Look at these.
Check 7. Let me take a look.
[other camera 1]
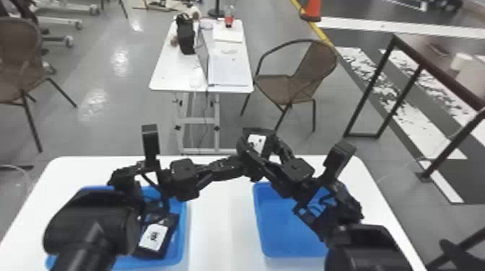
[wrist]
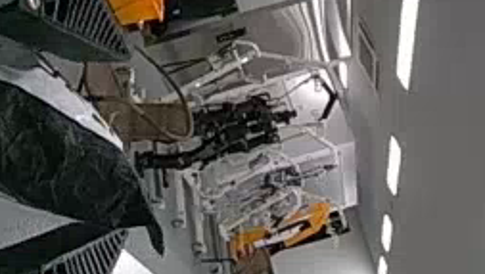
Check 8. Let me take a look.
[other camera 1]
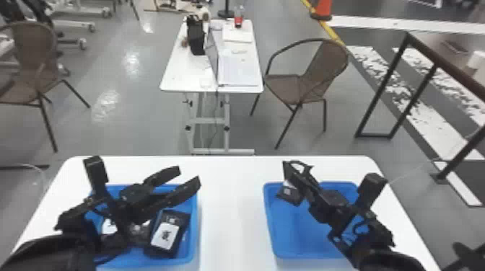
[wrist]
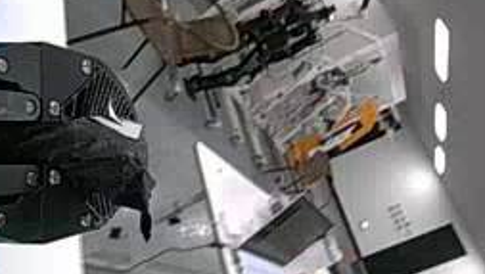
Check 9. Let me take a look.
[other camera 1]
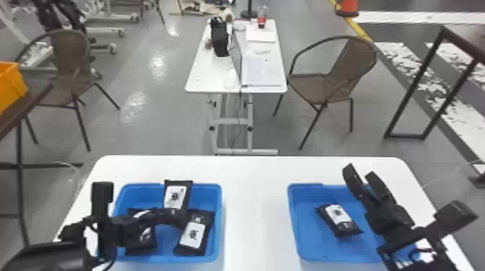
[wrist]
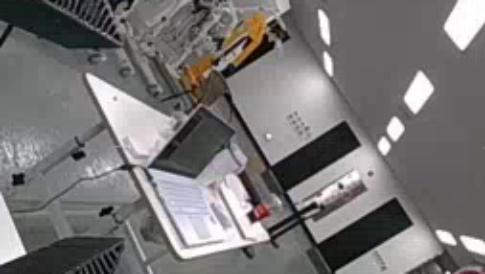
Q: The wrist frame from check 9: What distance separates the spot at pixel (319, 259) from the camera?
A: 9.19 metres
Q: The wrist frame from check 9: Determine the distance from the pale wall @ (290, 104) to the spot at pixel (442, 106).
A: 4.85 metres
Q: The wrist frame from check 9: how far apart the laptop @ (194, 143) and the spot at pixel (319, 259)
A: 8.58 metres
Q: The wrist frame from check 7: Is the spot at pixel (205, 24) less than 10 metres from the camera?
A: yes
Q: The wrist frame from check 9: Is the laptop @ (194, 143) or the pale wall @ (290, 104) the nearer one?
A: the laptop
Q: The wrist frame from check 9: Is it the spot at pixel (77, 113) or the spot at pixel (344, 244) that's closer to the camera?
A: the spot at pixel (77, 113)
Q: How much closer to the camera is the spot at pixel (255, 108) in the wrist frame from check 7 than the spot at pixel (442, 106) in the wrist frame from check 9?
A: 1.43 metres
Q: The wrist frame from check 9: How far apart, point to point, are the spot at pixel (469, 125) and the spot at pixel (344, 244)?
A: 5.64 metres
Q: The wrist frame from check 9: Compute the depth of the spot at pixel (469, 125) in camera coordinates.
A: 4.30 metres
